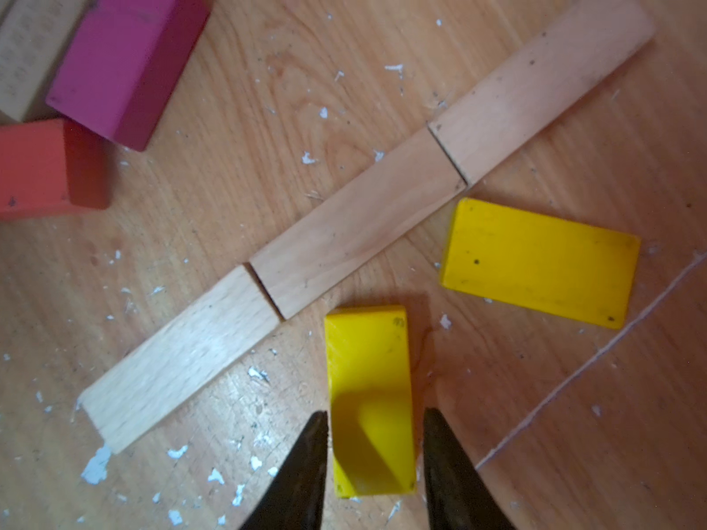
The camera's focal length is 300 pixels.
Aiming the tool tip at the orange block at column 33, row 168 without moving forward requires 127 mm left and 67 mm up.
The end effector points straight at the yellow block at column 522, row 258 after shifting 48 mm right and 44 mm up.
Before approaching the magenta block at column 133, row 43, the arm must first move 91 mm left and 105 mm up.
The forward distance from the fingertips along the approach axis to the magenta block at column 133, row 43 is 67 mm.
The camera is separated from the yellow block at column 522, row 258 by 98 mm.
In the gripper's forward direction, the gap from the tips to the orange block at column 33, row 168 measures 47 mm.
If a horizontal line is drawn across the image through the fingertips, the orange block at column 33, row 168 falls above it.
